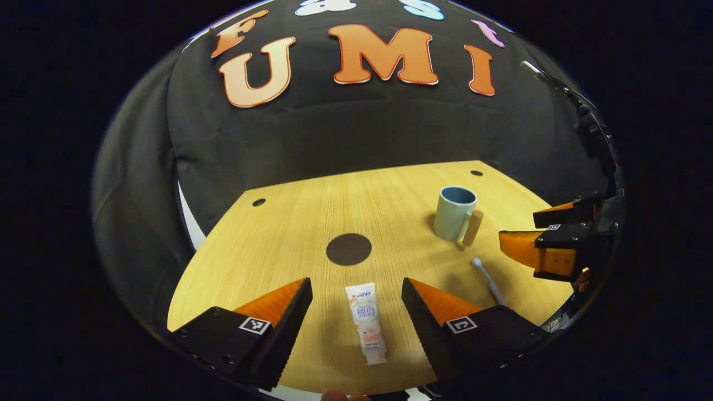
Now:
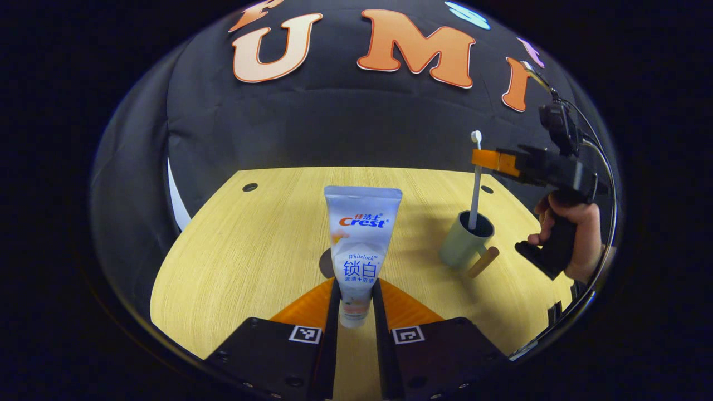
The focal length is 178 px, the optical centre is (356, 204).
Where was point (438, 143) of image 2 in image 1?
[422, 139]
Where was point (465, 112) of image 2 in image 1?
[438, 105]
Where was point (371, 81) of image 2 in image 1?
[349, 93]
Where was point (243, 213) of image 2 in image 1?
[253, 221]
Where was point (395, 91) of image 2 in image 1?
[372, 99]
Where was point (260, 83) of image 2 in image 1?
[254, 107]
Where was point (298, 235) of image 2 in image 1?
[302, 231]
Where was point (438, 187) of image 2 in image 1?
[429, 179]
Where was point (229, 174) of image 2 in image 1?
[238, 193]
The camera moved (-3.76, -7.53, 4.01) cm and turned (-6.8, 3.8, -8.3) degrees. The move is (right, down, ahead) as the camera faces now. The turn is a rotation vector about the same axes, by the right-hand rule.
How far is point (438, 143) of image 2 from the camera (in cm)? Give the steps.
Same point in image 1: (422, 139)
Lens distortion: too large to triangulate
Estimated depth ≈ 58.3 cm
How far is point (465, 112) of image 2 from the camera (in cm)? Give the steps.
Same point in image 1: (438, 105)
Lens distortion: too large to triangulate
Estimated depth ≈ 46.3 cm
